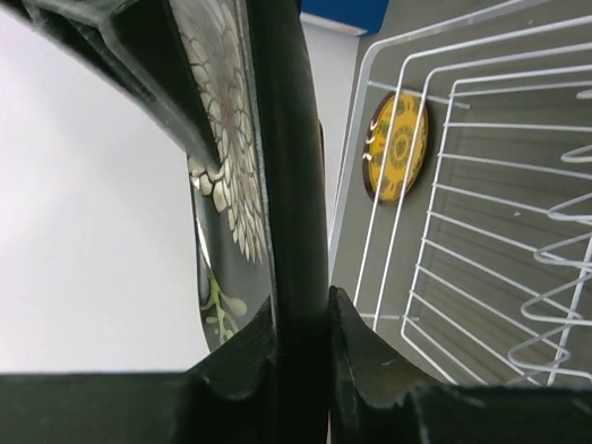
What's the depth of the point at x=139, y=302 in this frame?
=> The point at x=139, y=302 sits about 27.2 in away.
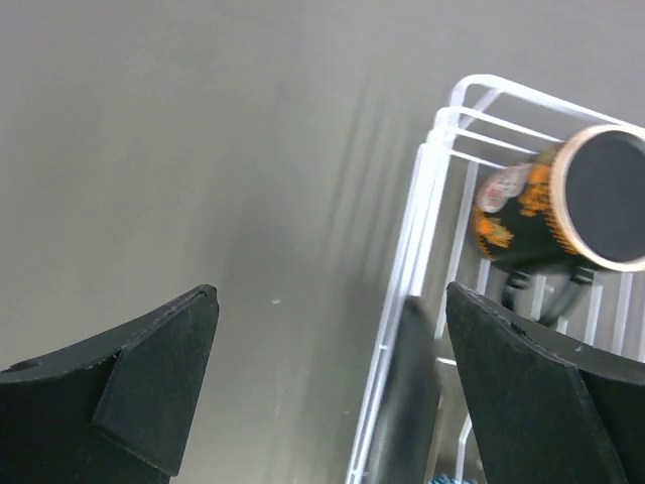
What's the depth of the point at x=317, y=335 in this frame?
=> The point at x=317, y=335 sits about 14.2 in away.
